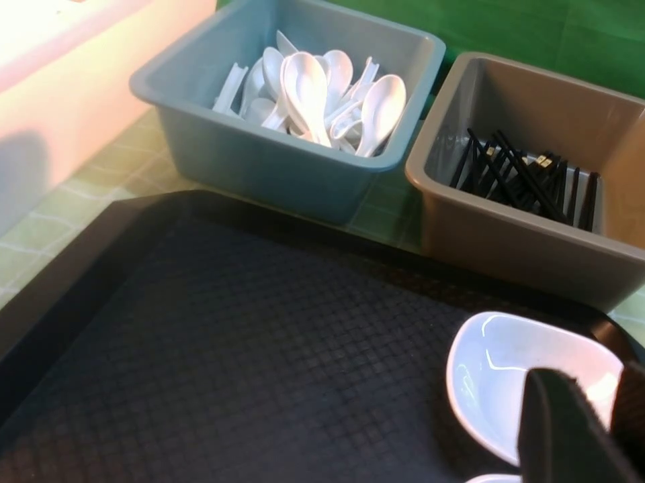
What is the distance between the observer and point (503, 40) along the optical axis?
0.657m

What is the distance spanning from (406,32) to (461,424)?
17.44 inches

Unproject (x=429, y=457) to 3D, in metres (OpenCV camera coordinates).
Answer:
(0.067, 0.136, 0.377)

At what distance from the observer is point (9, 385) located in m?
0.362

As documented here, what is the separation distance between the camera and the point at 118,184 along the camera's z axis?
545 mm

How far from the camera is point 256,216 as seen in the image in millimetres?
530

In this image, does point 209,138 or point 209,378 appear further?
point 209,138

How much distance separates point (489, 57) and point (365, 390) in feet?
1.360

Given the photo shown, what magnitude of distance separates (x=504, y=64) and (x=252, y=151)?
315mm

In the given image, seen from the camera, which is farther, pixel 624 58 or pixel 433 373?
pixel 624 58

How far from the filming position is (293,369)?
41.8 cm

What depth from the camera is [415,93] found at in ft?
1.858

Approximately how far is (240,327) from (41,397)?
0.130m

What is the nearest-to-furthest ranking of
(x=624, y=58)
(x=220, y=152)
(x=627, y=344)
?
(x=627, y=344) < (x=220, y=152) < (x=624, y=58)

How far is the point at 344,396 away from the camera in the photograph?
406 mm

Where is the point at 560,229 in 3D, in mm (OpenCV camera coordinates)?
(174, -9, 436)

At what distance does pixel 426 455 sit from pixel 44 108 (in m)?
0.364

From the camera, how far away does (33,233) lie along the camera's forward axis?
1.589 ft

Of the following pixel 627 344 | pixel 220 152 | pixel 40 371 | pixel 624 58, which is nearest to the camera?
pixel 40 371

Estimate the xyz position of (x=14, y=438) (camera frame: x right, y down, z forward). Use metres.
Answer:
(-0.172, 0.111, 0.356)

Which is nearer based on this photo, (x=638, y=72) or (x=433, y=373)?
(x=433, y=373)

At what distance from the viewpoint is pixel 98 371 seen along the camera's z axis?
1.302 feet

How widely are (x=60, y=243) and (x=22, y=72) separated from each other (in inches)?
5.16
